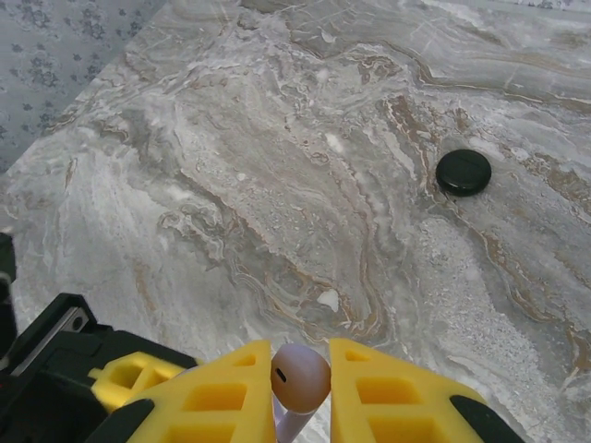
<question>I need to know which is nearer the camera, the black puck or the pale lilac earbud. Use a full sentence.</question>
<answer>Of the black puck and the pale lilac earbud, the camera is closer to the pale lilac earbud.</answer>
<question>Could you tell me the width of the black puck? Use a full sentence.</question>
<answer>To fit around the black puck, the fingers should spread 49 millimeters.</answer>
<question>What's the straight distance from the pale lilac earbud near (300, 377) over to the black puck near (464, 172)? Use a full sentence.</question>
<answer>The actual distance between the pale lilac earbud and the black puck is close to 310 millimeters.</answer>
